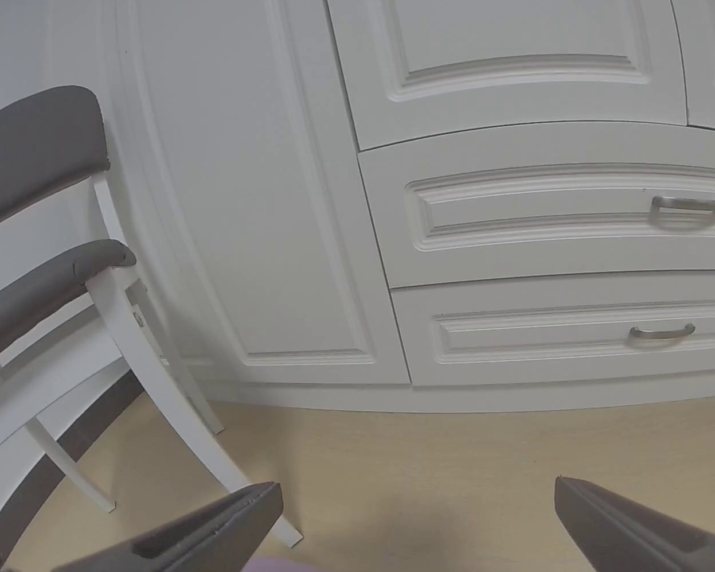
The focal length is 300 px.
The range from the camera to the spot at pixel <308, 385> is 58.0 cm.
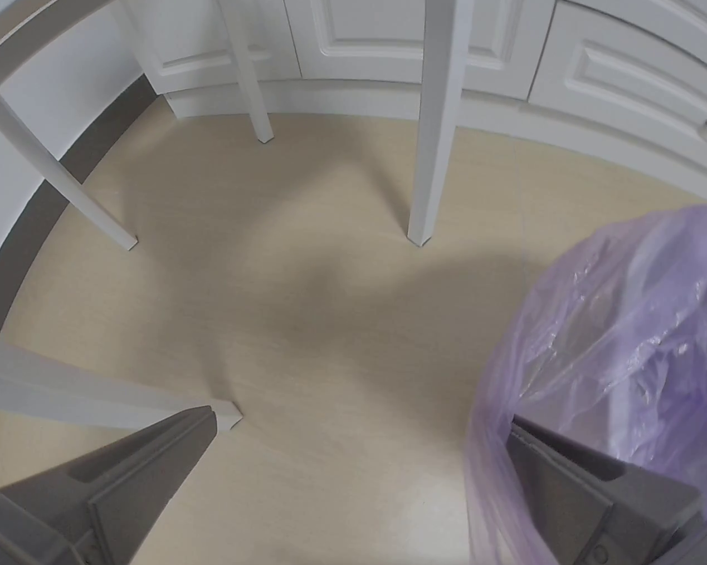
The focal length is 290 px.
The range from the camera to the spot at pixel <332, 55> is 40.6 cm.
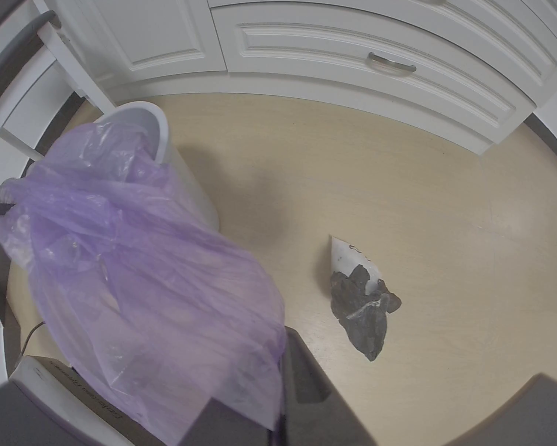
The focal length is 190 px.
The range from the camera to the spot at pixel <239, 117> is 48.2 cm.
